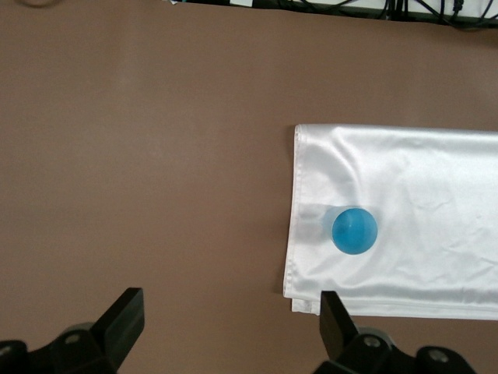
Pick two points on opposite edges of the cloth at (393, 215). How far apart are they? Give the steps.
Real span ≈ 34.9 cm
Edges: (390, 316), (396, 128)
Span in the image = √((396 − 390)² + (316 − 128)²) = 188 px
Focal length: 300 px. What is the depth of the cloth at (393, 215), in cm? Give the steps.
Depth = focal length × real span / span in the image = 300 × 34.9 / 188 = 55.7 cm
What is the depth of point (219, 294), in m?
0.565
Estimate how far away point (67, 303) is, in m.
0.558
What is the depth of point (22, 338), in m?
0.558
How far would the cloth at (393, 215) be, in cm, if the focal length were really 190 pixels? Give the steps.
Depth = focal length × real span / span in the image = 190 × 34.9 / 188 = 35.3 cm
